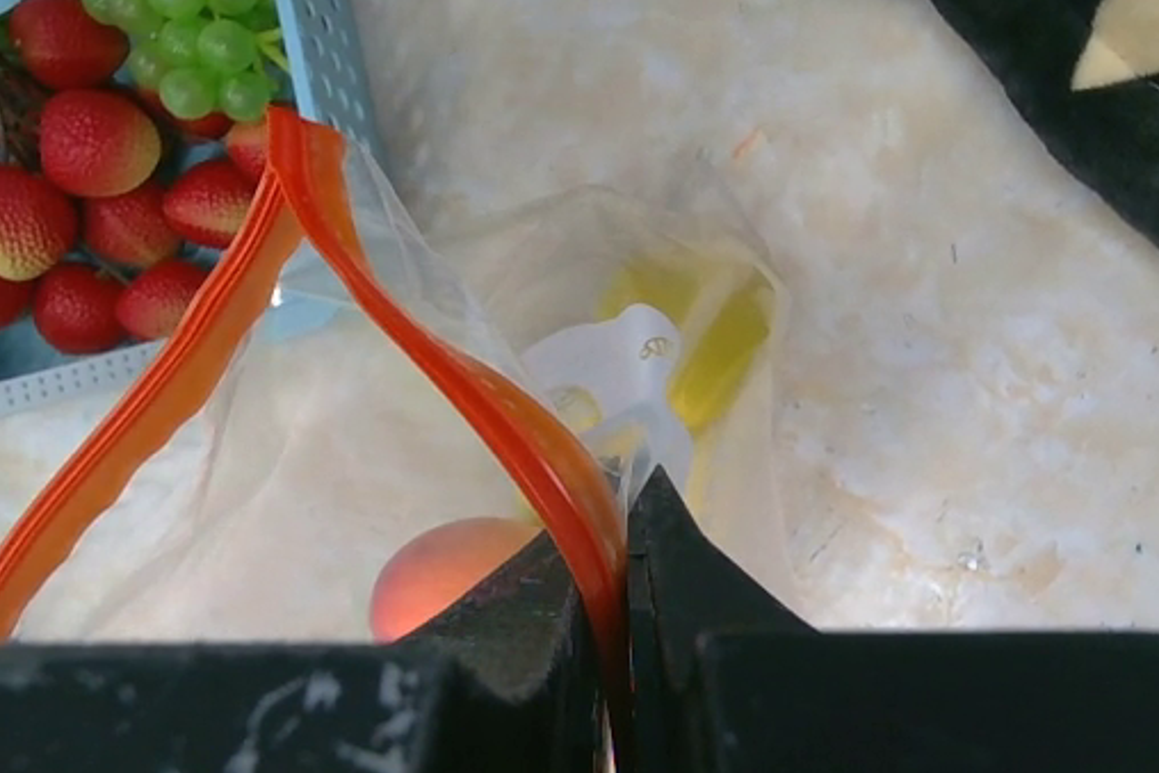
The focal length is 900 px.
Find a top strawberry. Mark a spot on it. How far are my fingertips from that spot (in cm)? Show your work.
Where the fingertips would meet: at (624, 473), depth ~ 14.9 cm
Top strawberry: at (67, 49), depth ~ 33.1 cm
Forward = object depth - fingertip depth = 33.1 - 14.9 = 18.2 cm
Right of the fingertips ~ -21.4 cm
Down from the fingertips ~ -13.4 cm
Total distance = sqrt(forward**2 + right**2 + down**2) = sqrt(18.2**2 + (-21.4)**2 + (-13.4)**2) = 31.1 cm
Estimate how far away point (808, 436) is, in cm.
35.3
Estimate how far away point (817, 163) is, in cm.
35.4
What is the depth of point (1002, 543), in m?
0.344
